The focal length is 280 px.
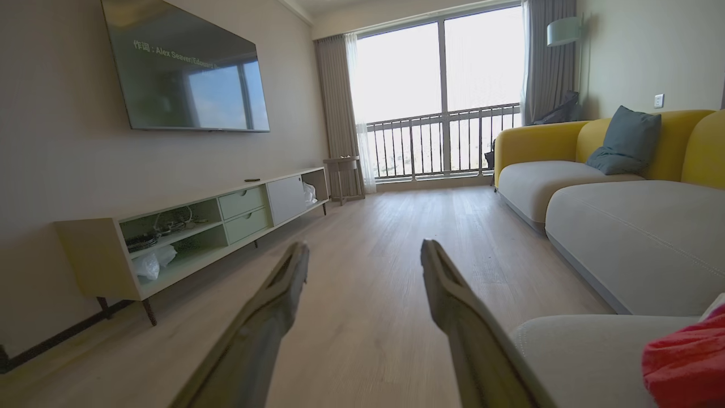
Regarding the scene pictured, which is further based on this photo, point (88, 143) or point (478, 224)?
point (478, 224)

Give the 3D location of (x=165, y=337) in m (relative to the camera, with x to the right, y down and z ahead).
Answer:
(-0.798, 0.544, 1.106)

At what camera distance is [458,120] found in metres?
3.348

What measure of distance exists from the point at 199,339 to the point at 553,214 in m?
1.648

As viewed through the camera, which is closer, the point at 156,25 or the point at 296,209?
the point at 156,25

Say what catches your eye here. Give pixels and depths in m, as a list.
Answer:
- dark teal cushion [626, 139]: 1.398 m
- wall-mounted flat dark television [187, 68]: 1.617 m
- long low cream-and-green media cabinet [226, 220]: 1.555 m

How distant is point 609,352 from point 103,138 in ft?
6.081

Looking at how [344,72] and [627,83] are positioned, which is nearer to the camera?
[627,83]

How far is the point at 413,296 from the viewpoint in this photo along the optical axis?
47.06 inches

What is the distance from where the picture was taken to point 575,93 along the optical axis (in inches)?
97.31

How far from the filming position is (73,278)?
3.782ft

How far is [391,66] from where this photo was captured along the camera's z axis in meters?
3.408

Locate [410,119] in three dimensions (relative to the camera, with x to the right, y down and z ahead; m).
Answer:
(0.599, -1.038, 3.488)

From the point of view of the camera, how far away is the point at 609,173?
1429 mm

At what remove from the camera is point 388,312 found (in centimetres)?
110.9

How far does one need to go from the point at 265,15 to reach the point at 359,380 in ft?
9.740

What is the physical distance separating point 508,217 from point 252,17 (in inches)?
104.38

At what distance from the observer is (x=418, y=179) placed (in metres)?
3.536
